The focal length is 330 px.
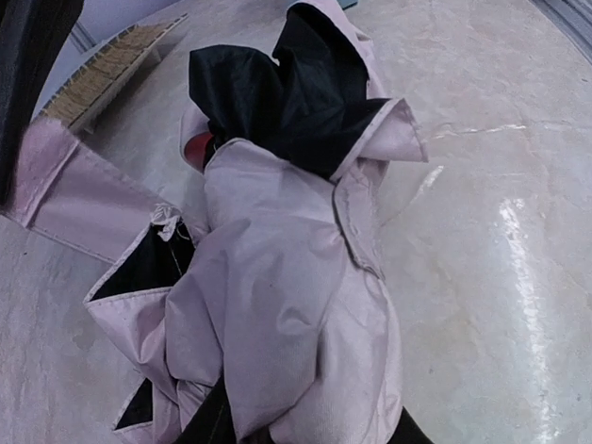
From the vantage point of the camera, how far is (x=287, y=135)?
93 millimetres

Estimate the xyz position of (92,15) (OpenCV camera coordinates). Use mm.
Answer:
(-437, -444, 526)

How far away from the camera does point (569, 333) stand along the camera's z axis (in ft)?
0.313

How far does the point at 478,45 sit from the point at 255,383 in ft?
0.794

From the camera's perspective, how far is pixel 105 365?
0.152m

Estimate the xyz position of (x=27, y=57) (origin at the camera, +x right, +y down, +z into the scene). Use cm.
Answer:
(-7.9, -4.9, 6.7)

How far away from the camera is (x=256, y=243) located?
0.255 feet

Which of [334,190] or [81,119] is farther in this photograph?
[81,119]

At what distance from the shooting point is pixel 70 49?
1.774ft

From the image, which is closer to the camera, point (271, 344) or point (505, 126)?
point (271, 344)

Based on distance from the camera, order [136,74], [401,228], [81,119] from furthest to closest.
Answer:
[136,74] > [81,119] > [401,228]

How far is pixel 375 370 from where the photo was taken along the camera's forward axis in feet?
0.207

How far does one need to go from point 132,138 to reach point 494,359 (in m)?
0.286

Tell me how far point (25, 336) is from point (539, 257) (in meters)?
0.322

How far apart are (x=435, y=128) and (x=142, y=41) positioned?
34.6cm

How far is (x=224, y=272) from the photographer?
0.253 ft

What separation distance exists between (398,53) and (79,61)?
0.571 metres

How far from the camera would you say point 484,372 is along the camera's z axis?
0.102 m

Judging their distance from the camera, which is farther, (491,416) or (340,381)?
(491,416)

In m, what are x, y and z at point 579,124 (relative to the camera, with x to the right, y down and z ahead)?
(0.161, -0.055, 0.135)

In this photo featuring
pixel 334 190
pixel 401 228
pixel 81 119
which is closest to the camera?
pixel 334 190

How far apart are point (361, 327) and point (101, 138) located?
304 mm

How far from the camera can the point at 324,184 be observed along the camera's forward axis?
0.282ft
